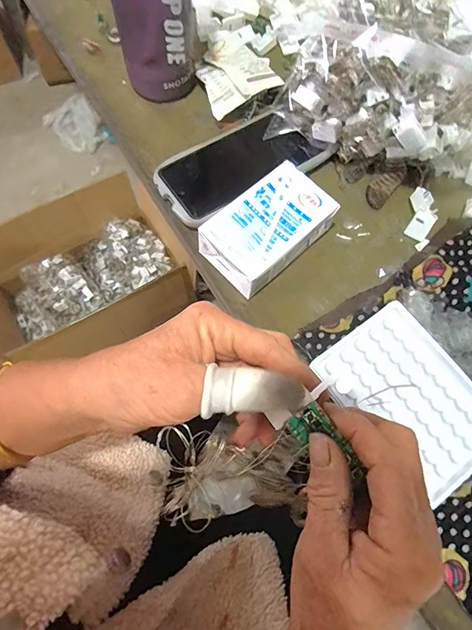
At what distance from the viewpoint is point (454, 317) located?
0.34 meters

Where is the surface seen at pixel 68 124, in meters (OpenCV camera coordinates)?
(-0.532, -0.607, 1.261)

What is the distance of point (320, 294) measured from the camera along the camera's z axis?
13.85 inches

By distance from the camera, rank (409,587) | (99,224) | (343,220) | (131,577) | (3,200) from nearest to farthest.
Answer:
(409,587) < (131,577) < (343,220) < (99,224) < (3,200)

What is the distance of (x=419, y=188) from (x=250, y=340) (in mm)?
272

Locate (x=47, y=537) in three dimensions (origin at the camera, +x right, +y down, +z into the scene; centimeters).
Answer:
(-10.6, 12.5, 22.3)

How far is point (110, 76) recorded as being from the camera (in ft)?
1.45

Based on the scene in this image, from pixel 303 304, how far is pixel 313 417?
0.495 ft

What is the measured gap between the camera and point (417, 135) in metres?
0.34

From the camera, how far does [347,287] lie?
1.163ft

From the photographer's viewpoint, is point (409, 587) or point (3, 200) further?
point (3, 200)

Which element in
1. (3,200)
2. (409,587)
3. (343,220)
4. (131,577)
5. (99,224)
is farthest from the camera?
(3,200)

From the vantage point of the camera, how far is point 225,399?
209 millimetres

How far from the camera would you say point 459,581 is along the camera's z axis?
0.903ft

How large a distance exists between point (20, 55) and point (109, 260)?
989mm

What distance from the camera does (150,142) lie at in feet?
1.36

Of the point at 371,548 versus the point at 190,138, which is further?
the point at 190,138

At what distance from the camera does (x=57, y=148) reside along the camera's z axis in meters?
1.25

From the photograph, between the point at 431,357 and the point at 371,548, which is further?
the point at 431,357

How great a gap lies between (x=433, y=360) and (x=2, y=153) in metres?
1.44

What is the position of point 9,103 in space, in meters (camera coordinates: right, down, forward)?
(-0.739, -0.690, 1.295)

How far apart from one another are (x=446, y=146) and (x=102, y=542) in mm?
447

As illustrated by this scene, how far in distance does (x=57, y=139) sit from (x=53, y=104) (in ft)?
0.49
